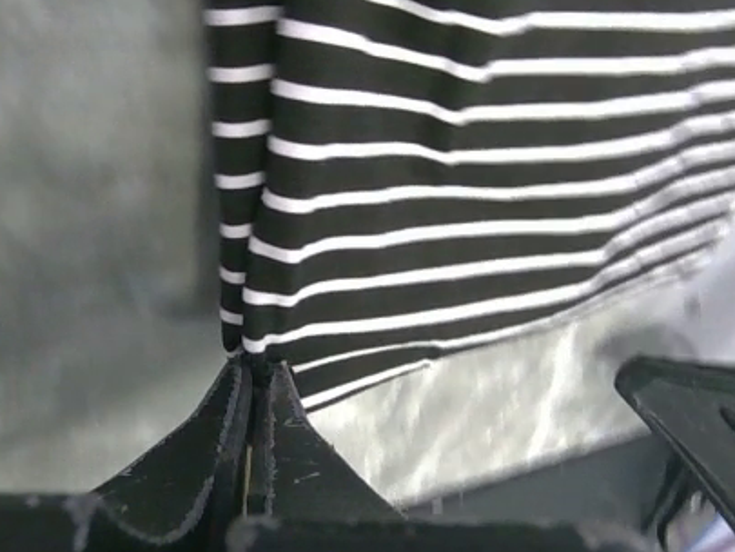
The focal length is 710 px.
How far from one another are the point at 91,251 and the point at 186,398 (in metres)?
0.049

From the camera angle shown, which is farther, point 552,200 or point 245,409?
point 552,200

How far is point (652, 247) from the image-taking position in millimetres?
257

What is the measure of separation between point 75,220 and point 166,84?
3.1 centimetres

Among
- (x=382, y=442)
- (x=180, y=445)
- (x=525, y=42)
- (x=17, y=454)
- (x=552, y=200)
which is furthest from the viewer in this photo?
(x=382, y=442)

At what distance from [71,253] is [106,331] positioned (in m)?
0.021

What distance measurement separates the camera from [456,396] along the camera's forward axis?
245 mm

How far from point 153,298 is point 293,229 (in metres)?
0.034

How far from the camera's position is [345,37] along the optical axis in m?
0.138

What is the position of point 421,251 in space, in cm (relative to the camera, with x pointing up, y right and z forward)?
(0.6, 1.4, 18.8)

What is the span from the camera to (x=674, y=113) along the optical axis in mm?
220

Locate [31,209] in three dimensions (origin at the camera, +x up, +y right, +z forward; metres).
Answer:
(0.012, -0.061, 0.124)

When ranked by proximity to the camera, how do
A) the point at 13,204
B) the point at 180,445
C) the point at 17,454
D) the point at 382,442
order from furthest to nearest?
1. the point at 382,442
2. the point at 17,454
3. the point at 13,204
4. the point at 180,445

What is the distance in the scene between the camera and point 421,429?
0.241 meters

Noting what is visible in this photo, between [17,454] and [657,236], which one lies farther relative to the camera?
[657,236]

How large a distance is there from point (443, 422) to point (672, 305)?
12.7 cm

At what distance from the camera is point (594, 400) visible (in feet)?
1.031

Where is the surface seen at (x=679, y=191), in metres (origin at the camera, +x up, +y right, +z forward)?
(0.028, 0.102, 0.246)

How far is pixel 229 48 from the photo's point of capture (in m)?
0.130

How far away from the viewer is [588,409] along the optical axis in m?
0.315

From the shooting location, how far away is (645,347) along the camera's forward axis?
0.317 m

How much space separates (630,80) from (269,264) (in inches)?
4.56
